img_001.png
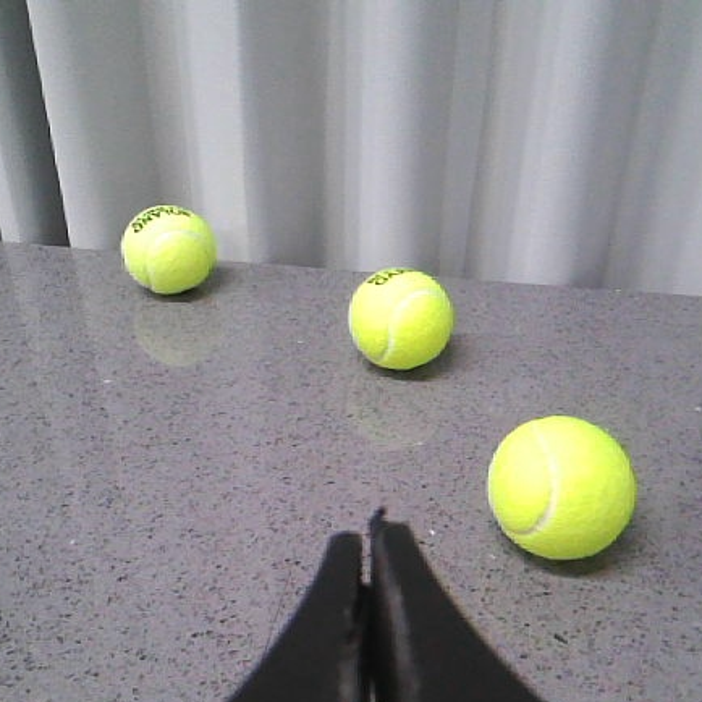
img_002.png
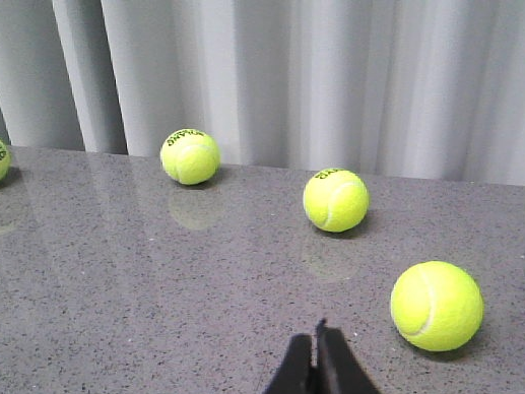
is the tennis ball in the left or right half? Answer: Right
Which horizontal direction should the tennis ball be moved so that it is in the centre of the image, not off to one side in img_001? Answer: Left
